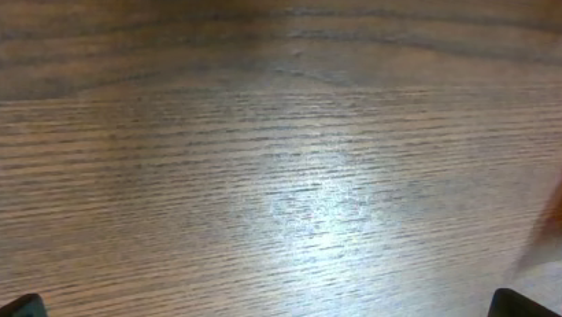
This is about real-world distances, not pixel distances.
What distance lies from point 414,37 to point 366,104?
2.3cm

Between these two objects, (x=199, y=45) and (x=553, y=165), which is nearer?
(x=199, y=45)

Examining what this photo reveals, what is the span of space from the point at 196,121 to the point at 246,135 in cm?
1.4

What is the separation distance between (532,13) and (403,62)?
47 millimetres

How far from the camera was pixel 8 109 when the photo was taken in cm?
9.6

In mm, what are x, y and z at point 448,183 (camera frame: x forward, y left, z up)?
(161, -60, -9)

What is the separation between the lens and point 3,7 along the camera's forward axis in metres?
0.087

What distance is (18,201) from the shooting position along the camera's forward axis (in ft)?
0.346

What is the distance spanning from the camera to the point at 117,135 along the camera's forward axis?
0.107 m

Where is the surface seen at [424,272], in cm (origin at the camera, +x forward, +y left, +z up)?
(18.1, -5.8, -4.6)

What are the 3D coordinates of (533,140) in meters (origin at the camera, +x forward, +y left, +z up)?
(0.168, -0.095, 0.007)

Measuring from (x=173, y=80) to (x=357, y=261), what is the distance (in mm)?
95

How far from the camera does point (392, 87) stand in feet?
0.432

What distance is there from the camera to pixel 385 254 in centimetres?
16.6

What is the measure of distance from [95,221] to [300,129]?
6.1 cm

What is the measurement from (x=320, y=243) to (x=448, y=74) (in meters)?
0.068

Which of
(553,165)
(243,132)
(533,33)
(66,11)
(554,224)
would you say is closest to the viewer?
(66,11)

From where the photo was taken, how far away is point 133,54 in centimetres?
10.0

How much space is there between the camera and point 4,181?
10.2 cm

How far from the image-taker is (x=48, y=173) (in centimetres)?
10.5

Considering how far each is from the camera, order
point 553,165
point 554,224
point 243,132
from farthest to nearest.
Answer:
point 554,224 > point 553,165 > point 243,132

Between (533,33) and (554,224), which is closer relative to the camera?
(533,33)

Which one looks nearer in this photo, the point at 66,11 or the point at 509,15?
the point at 66,11
